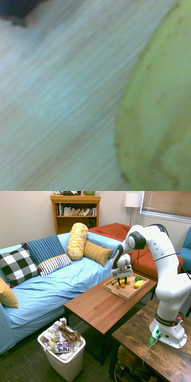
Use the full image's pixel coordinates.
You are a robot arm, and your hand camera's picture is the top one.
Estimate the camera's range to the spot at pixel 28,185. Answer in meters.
approximately 0.252 m
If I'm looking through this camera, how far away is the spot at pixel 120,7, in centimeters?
approximately 24.9 cm
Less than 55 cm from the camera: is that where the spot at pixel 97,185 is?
yes
